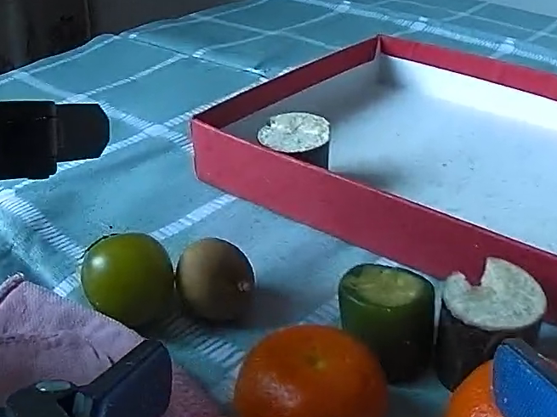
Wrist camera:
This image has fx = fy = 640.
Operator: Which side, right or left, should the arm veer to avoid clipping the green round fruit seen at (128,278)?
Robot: right
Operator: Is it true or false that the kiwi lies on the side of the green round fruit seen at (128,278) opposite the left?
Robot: true
